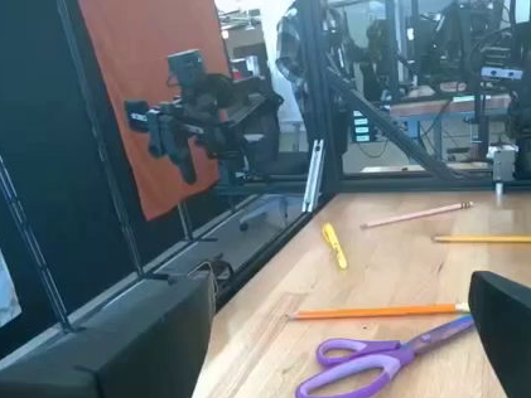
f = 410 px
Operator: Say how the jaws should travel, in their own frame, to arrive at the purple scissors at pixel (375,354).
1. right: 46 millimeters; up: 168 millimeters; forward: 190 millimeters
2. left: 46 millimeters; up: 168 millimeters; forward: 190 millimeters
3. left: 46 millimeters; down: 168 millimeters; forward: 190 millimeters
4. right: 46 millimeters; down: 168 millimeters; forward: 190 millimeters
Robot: 4.
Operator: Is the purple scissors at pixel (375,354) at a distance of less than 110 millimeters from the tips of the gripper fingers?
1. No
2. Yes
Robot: 1.
